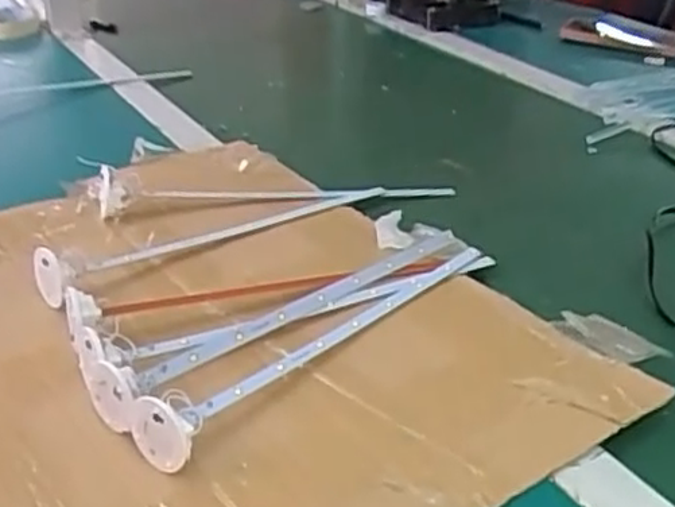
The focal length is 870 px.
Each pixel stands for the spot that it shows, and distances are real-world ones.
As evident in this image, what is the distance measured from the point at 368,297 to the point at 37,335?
212 mm

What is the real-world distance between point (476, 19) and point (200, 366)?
959 millimetres

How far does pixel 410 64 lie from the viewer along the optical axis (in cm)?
123.9

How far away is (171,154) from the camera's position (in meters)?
0.786

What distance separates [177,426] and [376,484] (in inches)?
3.95

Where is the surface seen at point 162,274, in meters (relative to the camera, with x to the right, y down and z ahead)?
(-0.122, 0.015, 0.607)

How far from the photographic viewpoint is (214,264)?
2.050ft

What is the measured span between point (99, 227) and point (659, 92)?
643mm

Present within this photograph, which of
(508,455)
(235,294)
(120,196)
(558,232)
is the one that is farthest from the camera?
(558,232)

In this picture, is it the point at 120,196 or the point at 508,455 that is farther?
the point at 120,196

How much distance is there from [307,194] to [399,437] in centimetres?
31.3

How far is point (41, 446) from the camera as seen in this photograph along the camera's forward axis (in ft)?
1.516

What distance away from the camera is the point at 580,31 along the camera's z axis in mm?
1204

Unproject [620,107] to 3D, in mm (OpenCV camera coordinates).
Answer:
(312, -161, 957)

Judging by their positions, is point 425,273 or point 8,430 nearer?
point 8,430

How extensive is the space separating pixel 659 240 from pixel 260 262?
338 millimetres

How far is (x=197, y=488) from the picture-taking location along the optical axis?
423 mm

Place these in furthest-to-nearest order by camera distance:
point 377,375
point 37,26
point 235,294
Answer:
point 37,26 > point 235,294 > point 377,375

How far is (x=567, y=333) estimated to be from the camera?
54.9 cm

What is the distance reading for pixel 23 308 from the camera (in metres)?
0.574

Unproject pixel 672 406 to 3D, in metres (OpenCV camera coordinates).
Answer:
(0.188, 0.086, 0.487)

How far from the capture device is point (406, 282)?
1.929 ft

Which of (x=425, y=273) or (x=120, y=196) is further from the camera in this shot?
(x=120, y=196)
